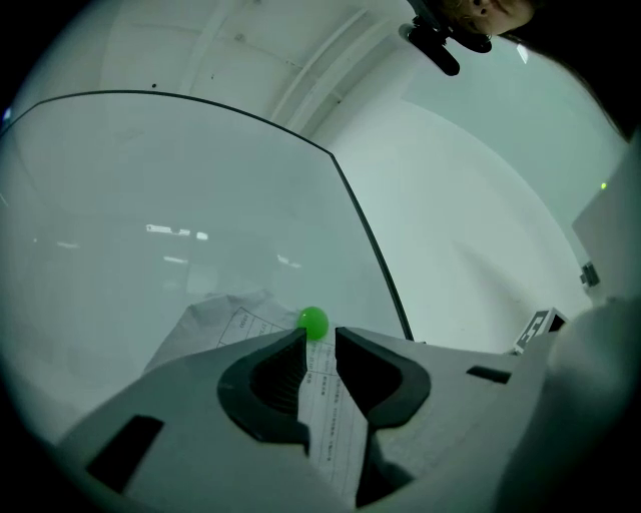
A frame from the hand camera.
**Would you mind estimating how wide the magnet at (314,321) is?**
0.028 metres

